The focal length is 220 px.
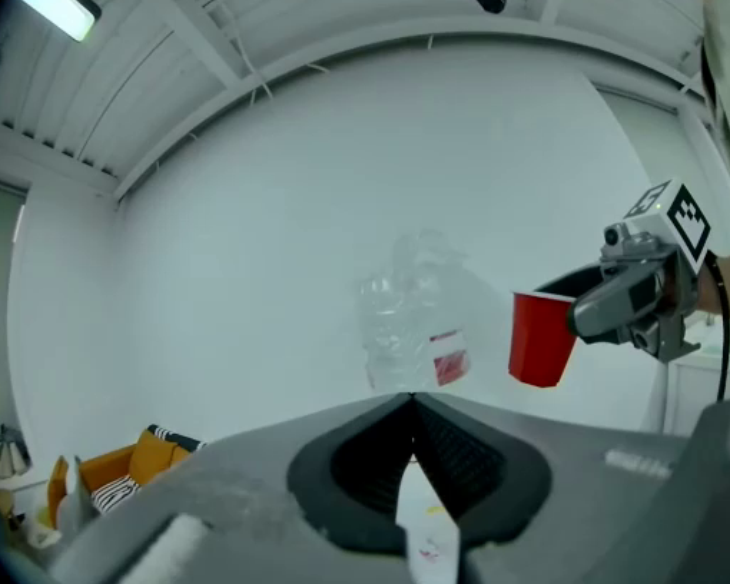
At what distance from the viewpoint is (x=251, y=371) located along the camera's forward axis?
895 millimetres

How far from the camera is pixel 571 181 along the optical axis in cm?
56.8

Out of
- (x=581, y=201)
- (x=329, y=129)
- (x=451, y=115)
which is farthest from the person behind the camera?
(x=329, y=129)

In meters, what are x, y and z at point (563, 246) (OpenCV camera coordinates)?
(0.716, -0.160, 0.579)

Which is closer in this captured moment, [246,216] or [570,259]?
[570,259]

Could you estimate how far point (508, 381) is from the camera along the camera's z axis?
61.0 centimetres

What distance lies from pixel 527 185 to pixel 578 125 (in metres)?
0.550

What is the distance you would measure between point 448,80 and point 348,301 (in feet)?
3.787

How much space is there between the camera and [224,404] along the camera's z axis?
93.8cm

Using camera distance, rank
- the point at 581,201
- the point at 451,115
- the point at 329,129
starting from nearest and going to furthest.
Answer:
the point at 581,201 → the point at 451,115 → the point at 329,129

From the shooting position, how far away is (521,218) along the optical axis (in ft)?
2.060

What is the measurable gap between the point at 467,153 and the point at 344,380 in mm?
994

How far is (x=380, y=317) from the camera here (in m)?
0.478

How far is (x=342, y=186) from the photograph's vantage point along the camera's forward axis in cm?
82.6

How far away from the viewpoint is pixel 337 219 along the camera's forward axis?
821 mm

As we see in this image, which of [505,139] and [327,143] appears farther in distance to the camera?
[327,143]

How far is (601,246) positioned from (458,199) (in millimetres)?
621

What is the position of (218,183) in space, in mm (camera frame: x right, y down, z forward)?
(-849, -590, 1053)

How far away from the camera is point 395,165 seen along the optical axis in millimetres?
770

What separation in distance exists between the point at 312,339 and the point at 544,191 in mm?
1069

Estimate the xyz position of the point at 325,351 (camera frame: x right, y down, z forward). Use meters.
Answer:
(-0.148, 0.220, 0.799)

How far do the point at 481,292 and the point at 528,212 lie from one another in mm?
363
